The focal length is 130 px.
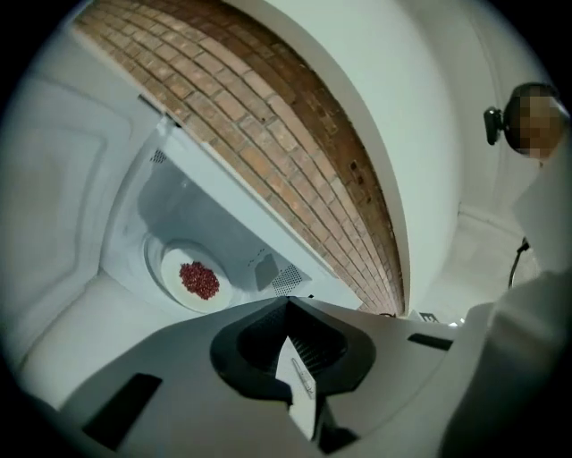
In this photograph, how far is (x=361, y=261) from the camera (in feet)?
2.45

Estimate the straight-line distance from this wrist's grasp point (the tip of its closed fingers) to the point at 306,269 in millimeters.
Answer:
101

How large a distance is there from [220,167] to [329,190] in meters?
0.46

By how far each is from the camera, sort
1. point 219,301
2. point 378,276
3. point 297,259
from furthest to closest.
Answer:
point 378,276 → point 219,301 → point 297,259

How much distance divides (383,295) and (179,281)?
1657 mm

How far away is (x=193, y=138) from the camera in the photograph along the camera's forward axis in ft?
0.34

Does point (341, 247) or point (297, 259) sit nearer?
point (297, 259)

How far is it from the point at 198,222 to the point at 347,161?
0.57 meters

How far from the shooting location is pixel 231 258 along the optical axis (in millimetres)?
409

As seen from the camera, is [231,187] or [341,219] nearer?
[231,187]

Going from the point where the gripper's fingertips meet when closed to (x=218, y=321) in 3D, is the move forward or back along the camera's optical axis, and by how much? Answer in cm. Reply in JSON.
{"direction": "back", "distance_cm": 4.7}

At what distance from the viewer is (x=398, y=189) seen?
1.446 ft

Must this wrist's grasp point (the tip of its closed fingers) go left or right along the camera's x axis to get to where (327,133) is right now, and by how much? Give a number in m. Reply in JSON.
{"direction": "right", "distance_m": 0.142}

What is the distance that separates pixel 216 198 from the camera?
0.13 m

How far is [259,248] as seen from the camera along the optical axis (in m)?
0.42

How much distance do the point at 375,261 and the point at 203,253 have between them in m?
0.97

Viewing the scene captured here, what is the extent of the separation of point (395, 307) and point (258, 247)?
8.227ft

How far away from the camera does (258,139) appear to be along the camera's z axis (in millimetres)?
361

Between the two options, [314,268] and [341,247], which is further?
[341,247]

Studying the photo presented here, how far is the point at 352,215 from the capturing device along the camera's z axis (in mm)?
588

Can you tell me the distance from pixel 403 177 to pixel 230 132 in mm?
652

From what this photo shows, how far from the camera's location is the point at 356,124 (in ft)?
1.22

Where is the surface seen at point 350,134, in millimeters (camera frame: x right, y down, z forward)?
(256, -380, 439)

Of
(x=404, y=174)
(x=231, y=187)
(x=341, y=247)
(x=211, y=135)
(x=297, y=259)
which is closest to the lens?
(x=231, y=187)

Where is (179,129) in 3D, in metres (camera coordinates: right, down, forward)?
(-0.103, -0.097, 0.091)

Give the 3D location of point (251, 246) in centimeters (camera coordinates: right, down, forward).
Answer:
(-11.0, 5.2, 41.8)

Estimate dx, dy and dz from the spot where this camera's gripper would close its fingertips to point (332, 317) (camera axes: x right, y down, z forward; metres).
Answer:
(0.019, -0.002, -0.040)
